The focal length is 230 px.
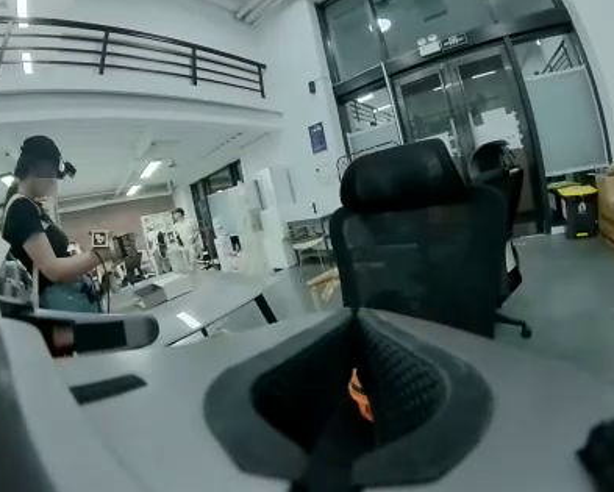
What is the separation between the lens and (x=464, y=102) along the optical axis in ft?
6.923

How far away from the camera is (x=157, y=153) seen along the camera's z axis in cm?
414.9

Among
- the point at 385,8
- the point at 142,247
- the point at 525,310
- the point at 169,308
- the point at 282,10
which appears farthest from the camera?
the point at 142,247

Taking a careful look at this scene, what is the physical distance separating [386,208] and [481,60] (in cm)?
299.5

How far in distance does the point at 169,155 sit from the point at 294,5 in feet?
12.401

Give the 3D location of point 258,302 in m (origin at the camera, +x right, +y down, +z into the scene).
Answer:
(-0.224, 0.260, 1.121)

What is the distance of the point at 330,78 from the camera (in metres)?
3.150

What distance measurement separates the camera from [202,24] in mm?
2733

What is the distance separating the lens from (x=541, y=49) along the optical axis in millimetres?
1261

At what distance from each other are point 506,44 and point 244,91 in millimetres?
3948

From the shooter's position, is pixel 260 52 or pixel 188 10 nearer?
pixel 188 10

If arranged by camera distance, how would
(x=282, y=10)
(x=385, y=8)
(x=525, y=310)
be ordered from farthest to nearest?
(x=282, y=10)
(x=385, y=8)
(x=525, y=310)

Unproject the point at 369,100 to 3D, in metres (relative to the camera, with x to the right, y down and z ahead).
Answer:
(0.869, -2.140, 2.968)

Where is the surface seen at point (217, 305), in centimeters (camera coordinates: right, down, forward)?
(-35.6, 24.1, 96.2)

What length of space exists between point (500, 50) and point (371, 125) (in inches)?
81.40

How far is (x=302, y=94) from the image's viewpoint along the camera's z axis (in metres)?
3.307

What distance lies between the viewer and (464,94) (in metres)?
2.075

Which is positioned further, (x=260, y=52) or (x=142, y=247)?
(x=142, y=247)

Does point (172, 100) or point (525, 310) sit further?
point (172, 100)

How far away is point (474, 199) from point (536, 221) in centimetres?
283.5

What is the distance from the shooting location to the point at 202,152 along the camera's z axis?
4.932 meters

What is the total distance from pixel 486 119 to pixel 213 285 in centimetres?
319.2

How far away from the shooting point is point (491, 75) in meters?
1.775
